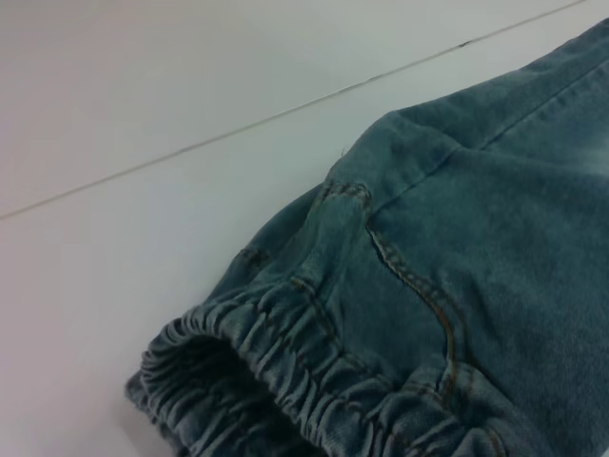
> Checking: how far is pixel (x=442, y=116) from my camera right now?
37.6 centimeters.
> Depth difference? pixel (x=113, y=176) vs. pixel (x=25, y=353).
11.3 centimeters.
> I'm wondering how far pixel (x=414, y=113) is from pixel (x=500, y=108).
7.0 centimeters.
> Estimate how far pixel (x=224, y=218) lies from pixel (x=508, y=233) in the physical scene.
16.0 centimeters.
